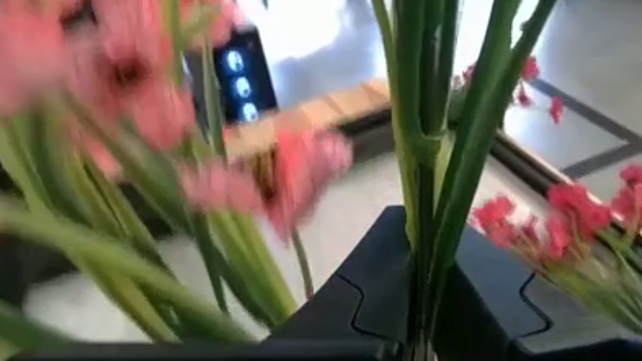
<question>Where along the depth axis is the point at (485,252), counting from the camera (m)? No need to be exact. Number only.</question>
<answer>0.08</answer>
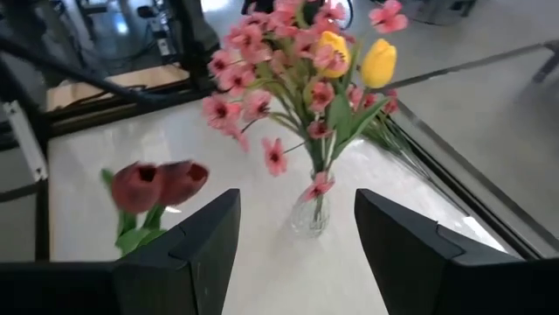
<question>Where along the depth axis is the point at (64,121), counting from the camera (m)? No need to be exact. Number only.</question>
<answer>0.65</answer>
